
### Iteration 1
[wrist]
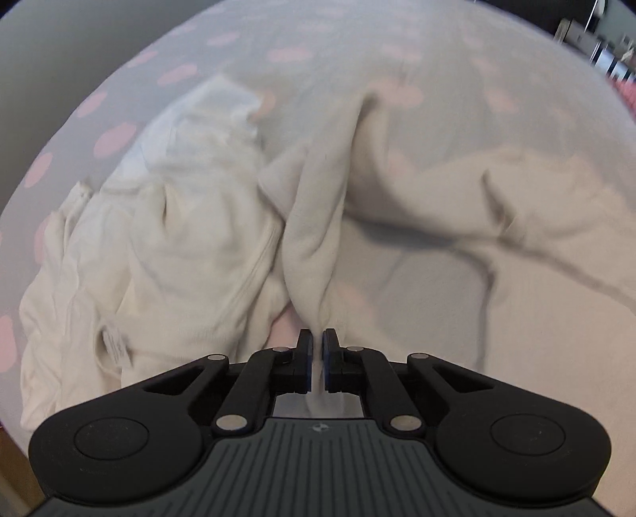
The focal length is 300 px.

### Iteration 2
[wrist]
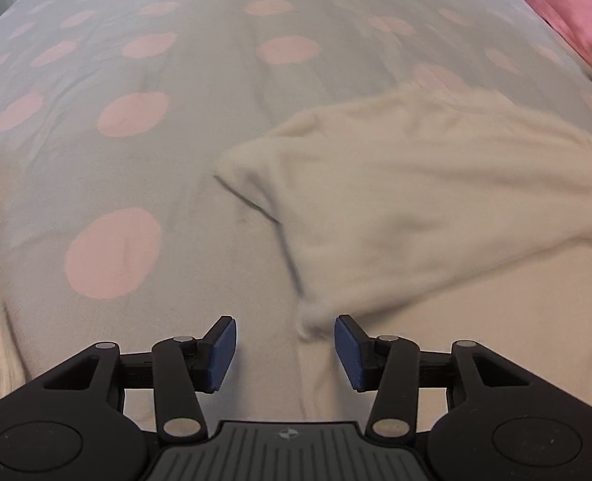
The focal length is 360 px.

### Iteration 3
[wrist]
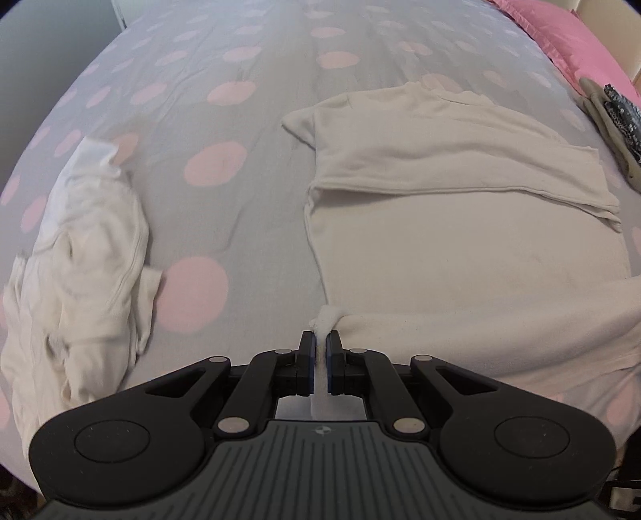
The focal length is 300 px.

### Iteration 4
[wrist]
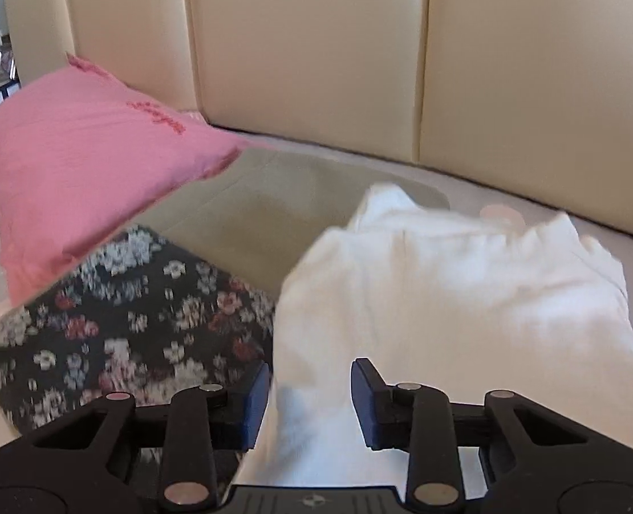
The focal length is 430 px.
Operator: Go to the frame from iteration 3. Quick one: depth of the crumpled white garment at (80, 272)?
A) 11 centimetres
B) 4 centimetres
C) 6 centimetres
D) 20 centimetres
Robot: D)
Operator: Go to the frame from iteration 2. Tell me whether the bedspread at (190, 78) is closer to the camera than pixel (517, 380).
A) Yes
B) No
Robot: B)
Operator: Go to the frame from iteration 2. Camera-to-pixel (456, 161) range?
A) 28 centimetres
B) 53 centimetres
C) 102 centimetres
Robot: A)
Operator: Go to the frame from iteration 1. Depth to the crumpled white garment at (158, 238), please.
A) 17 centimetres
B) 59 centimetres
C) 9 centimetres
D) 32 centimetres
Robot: A)
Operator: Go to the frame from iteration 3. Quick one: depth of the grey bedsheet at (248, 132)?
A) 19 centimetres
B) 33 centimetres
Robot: B)
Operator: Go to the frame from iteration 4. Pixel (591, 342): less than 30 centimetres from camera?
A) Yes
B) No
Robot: A)
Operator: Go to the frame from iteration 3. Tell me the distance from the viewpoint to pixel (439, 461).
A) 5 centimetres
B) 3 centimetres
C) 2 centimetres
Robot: A)
